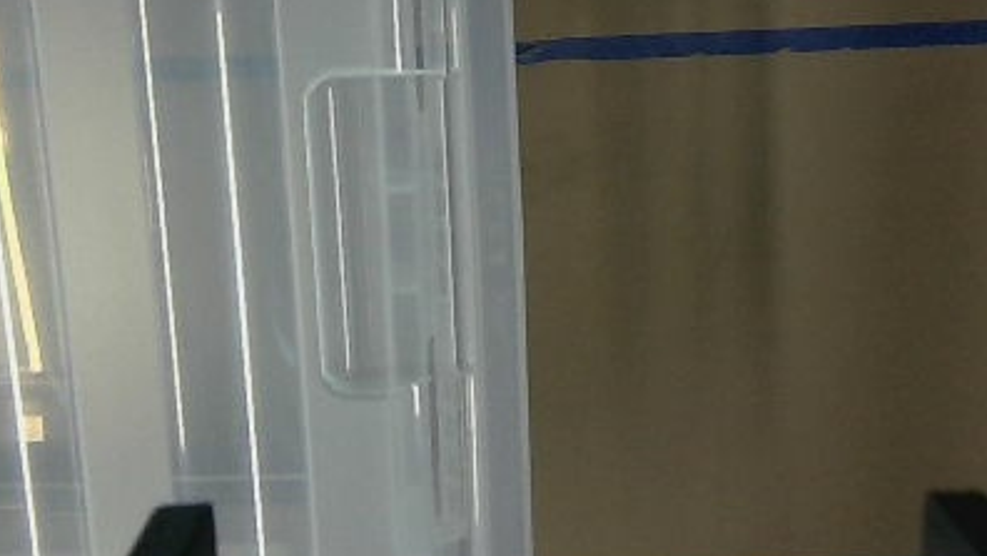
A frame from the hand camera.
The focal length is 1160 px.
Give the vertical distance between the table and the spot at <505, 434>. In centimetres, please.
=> 18.1cm
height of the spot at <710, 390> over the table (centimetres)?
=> 0.0cm
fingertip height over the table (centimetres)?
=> 31.9cm
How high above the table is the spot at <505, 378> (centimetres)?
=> 18.3cm
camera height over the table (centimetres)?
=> 46.7cm
